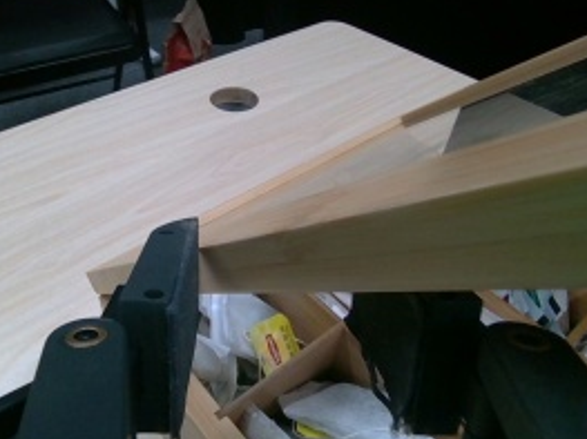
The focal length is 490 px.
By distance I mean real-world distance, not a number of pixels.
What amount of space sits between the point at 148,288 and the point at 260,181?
334 mm

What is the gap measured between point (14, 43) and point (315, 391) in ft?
3.569

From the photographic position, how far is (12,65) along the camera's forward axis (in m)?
0.952

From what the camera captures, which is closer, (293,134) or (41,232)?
(41,232)

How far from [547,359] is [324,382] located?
0.551ft

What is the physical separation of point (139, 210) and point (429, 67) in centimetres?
39.2

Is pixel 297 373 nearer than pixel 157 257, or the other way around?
pixel 157 257

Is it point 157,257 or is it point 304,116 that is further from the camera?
point 304,116

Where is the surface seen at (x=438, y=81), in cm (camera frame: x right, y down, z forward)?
(15.9, -15.3, 56.5)

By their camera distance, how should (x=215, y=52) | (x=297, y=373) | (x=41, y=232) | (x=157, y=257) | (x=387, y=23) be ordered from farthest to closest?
(x=215, y=52) > (x=387, y=23) > (x=41, y=232) > (x=297, y=373) > (x=157, y=257)

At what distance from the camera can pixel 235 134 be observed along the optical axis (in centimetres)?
45.2

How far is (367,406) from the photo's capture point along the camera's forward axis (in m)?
0.197

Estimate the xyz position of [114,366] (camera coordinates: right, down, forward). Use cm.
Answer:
(-2.4, 1.9, 6.1)

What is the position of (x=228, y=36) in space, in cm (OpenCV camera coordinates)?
(-24.0, -66.5, 176.8)

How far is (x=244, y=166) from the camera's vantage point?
1.377 ft

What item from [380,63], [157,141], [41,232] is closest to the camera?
[41,232]

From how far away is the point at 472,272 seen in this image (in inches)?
2.48

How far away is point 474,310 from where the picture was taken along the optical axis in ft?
0.251

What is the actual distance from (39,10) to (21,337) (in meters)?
1.125

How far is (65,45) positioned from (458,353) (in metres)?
1.136

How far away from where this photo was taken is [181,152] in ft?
1.393

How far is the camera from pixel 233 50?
78.40 inches

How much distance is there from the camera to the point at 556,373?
0.217ft
